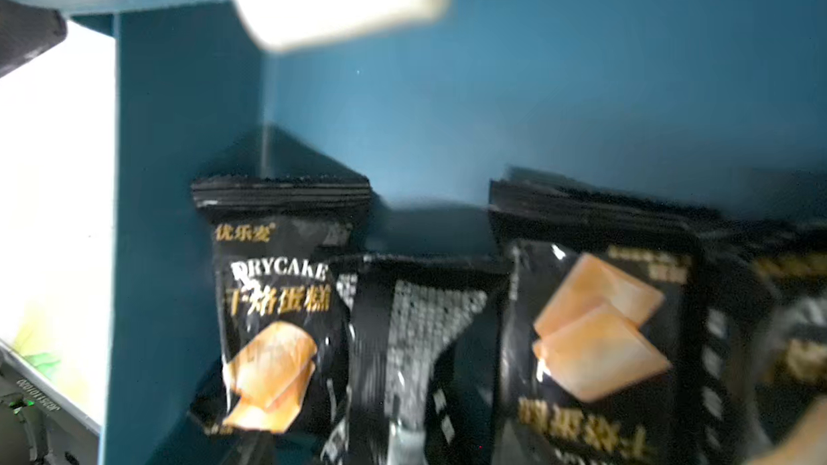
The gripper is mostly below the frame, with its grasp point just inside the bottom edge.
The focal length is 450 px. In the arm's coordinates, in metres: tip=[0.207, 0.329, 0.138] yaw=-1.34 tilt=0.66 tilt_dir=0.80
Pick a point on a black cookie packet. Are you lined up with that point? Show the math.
Black cookie packet: at (283, 225)
Going straight down, the gripper lands at: (407, 426)
Gap right in the picture ~ -0.042 m
Gap up in the picture ~ 0.045 m
Picture right, in the arm's axes = (cos(yaw), sin(yaw)) = (cos(-1.34), sin(-1.34)) = (0.229, -0.973)
Picture up, in the arm's axes = (-sin(yaw), cos(yaw)) = (0.973, 0.229)
Move = gap right * picture right + gap up * picture up = -0.042 * (0.229, -0.973) + 0.045 * (0.973, 0.229) = (0.034, 0.051) m
Goal = tip + move = (0.207, 0.329) + (0.034, 0.051) = (0.241, 0.380) m
Length of the move = sqrt(0.034**2 + 0.051**2) = 0.061 m
Lined up (within 0.02 m)? 0.061 >= 0.02, so no
